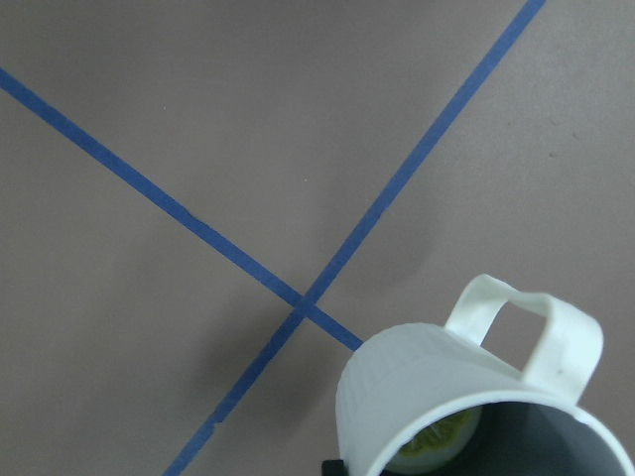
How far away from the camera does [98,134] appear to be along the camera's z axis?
0.960 feet

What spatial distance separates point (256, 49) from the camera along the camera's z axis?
0.968 ft

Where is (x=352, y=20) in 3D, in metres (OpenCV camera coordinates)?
(0.022, -0.142, 0.298)

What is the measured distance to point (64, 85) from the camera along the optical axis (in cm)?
28.8

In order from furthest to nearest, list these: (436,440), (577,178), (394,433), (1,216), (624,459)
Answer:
(577,178), (1,216), (436,440), (624,459), (394,433)

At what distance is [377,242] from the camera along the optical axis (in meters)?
0.314

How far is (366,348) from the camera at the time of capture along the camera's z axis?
20.4 centimetres

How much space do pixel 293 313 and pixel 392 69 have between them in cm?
17.5

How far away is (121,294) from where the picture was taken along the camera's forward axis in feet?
0.995

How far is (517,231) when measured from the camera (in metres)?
0.320

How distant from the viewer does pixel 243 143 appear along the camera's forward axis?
0.985 ft

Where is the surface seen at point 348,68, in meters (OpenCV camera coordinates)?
(0.020, -0.112, 0.301)

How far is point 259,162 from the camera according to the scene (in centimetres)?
30.2

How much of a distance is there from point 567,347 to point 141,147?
0.260 metres

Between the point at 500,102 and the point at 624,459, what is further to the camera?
the point at 500,102

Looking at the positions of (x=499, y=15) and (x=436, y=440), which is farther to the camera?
(x=499, y=15)

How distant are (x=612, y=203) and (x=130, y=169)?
1.081ft

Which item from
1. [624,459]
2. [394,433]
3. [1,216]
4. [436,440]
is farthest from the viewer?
[1,216]

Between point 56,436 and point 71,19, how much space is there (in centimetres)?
27.1

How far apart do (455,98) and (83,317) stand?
0.286 meters

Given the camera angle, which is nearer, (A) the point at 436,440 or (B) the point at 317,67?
(A) the point at 436,440

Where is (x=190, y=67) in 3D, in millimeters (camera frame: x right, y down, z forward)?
(-81, -110, 293)

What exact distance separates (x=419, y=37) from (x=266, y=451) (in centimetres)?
29.9
